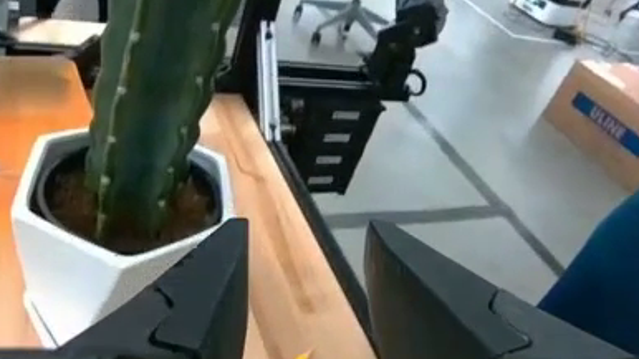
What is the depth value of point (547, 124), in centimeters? The depth is 334 cm.
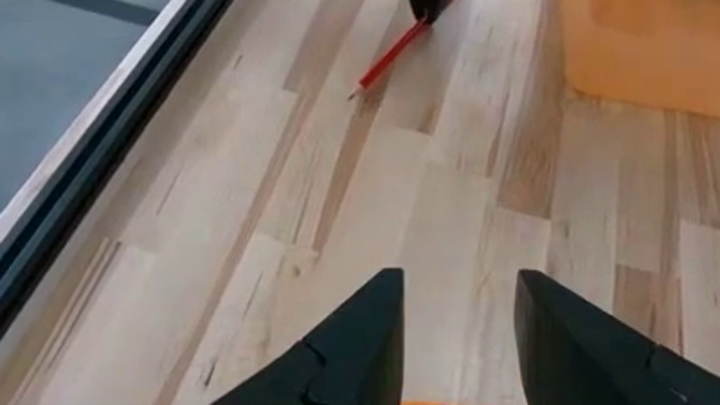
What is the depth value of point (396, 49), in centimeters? The depth is 45 cm.
